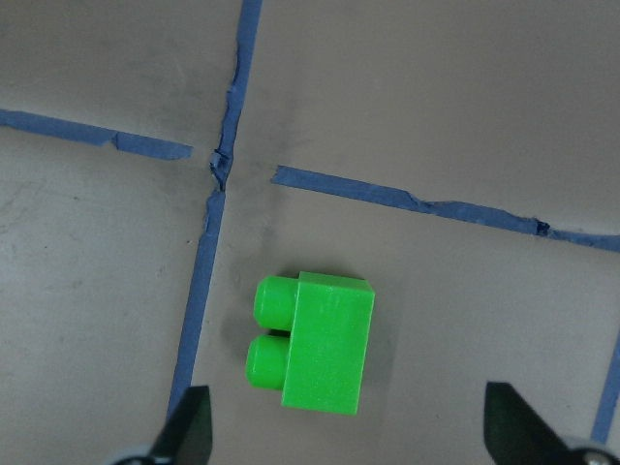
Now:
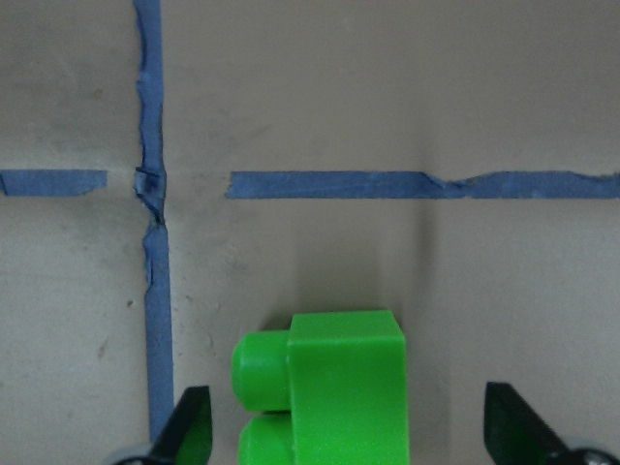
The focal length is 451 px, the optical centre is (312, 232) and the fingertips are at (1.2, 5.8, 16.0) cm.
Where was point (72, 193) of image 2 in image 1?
[164, 157]
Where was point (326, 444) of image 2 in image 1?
[310, 356]
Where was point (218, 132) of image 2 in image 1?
[275, 137]
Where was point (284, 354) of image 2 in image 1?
[294, 290]
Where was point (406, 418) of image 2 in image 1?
[364, 354]
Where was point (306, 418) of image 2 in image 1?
[300, 336]
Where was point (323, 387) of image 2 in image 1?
[316, 317]
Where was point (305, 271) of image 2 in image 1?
[314, 243]
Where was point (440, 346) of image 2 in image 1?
[395, 311]
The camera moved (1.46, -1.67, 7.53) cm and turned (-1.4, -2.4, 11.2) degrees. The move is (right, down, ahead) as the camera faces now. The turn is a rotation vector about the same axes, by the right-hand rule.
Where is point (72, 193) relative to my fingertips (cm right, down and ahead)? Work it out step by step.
Match in image 1: (164, 157)
Lens distortion: small
With the camera's turn undone = (164, 157) rotated by (1.4, 2.4, -11.2) degrees = (171, 175)
Parallax in x = 171 − 72 = 99 px
Pixels from centre = 171 − 312 = -141 px
Depth = (focal length × move right − pixels from centre × move ahead) / parallax = (451 × 1.46 − (-141) × 7.53) / 99 = (658.46 − (-1061.73)) / 99 = 1720.19 / 99 = 17.4 cm
Right of the camera = (x − centre x) × depth / focal length = (72 − 312) × 17.4 / 451 = -9.3 cm
Down from the camera = (y − centre y) × depth / focal length = (193 − 232) × 17.4 / 451 = -1.5 cm
Offset = (right, down, depth) − fingertips = (-9.3, -1.5, 17.4) − (1.2, 5.8, 16.0) = (-10.5, -7.3, 1.4) cm
Would closing now pinch that exact spot? no
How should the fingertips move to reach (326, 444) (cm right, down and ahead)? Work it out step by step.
Match in image 1: (310, 356)
Lens distortion: small
With the camera's turn undone = (310, 356) rotated by (1.4, 2.4, -11.2) degrees = (352, 341)
Parallax in y = 341 − 444 = -103 px
Pixels from centre = 341 − 232 = 109 px
Depth = (focal length × move down − pixels from centre × move ahead) / parallax = (451 × (-1.67) − 109 × 7.53) / (-103) = (-753.17 − 820.77) / (-103) = -1573.94 / (-103) = 15.3 cm
Right of the camera = (x − centre x) × depth / focal length = (326 − 312) × 15.3 / 451 = 0.5 cm
Down from the camera = (y − centre y) × depth / focal length = (444 − 232) × 15.3 / 451 = 7.2 cm
Offset = (right, down, depth) − fingertips = (0.5, 7.2, 15.3) − (1.2, 5.8, 16.0) = (-0.7, 1.4, -0.7) cm
Would closing now pinch that exact spot? maybe
